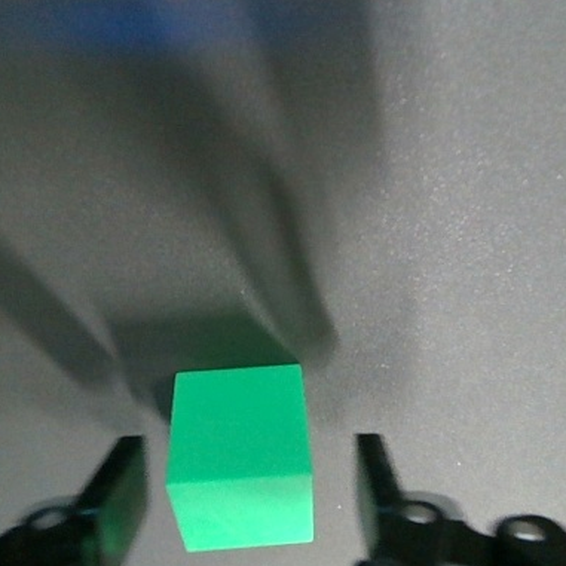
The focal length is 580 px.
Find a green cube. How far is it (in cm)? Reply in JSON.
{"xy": [239, 480], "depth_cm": 13.6}
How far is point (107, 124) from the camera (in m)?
0.110
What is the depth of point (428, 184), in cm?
12.4
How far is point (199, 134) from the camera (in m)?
0.113
